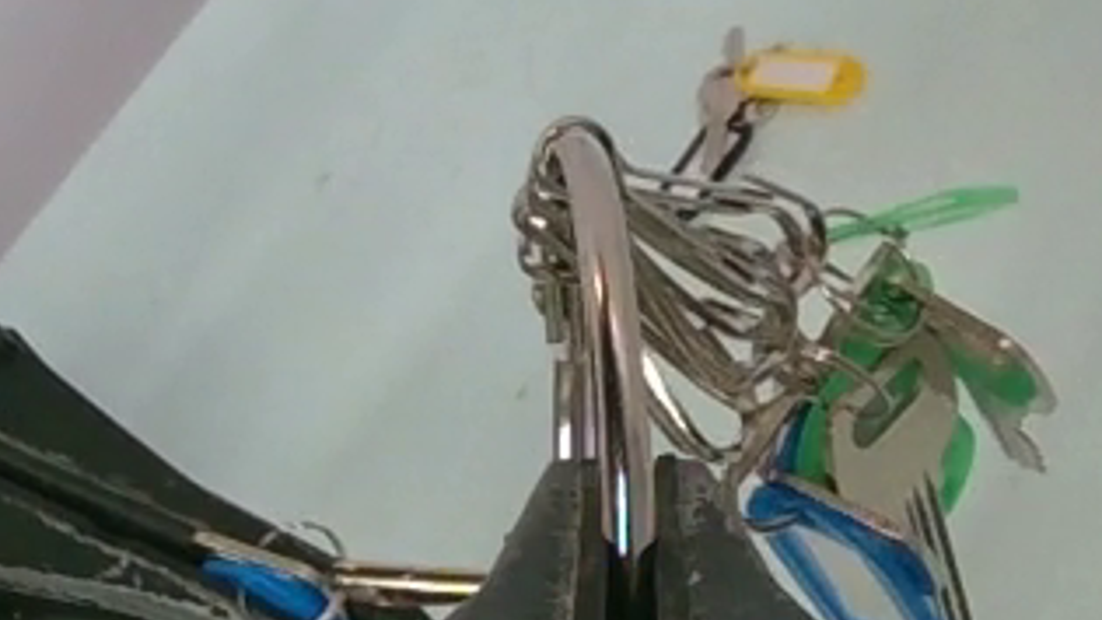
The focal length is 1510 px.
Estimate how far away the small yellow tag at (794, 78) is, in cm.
55.1
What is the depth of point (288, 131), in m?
0.674
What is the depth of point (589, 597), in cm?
10.5
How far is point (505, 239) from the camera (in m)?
0.573
